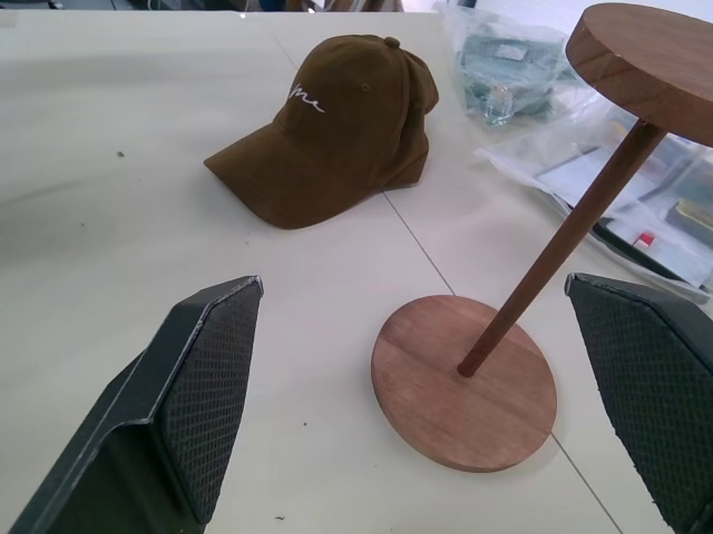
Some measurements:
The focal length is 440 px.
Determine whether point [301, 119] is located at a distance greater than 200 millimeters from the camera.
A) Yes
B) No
A)
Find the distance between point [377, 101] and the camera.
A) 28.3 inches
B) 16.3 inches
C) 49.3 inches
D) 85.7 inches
B)
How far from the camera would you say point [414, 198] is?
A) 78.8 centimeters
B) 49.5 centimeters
B)
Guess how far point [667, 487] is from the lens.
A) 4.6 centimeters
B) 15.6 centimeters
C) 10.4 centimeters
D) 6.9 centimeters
D)
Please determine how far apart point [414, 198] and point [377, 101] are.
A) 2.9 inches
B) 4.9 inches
B)
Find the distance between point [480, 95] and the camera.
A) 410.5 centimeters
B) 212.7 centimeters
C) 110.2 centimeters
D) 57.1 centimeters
D)
